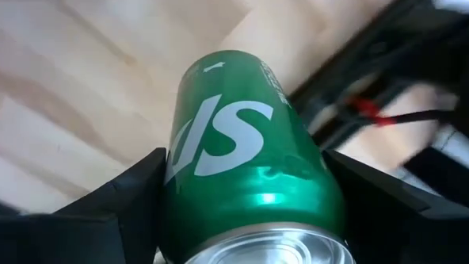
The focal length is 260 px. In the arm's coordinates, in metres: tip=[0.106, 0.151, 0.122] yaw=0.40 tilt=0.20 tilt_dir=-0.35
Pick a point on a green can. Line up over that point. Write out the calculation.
Green can: at (240, 161)
Spot straight below the gripper: (255, 162)
Gap right in the image ≈ -0.012 m
Gap up in the image ≈ 0.023 m
Image right, in the arm's axes = (cos(yaw), sin(yaw)) = (cos(0.40), sin(0.40)) = (0.921, 0.389)
Image up, in the arm's axes = (-sin(yaw), cos(yaw)) = (-0.389, 0.921)
Move = gap right × image right + gap up × image up = -0.012 × (0.921, 0.389) + 0.023 × (-0.389, 0.921) = (-0.020, 0.017) m
New position = tip + move = (0.106, 0.151) + (-0.020, 0.017) = (0.086, 0.168) m
Distance to move = √((-0.020)² + 0.017²) = 0.026 m
Lined up already (within 0.02 m)? 0.026 ≥ 0.02, so no
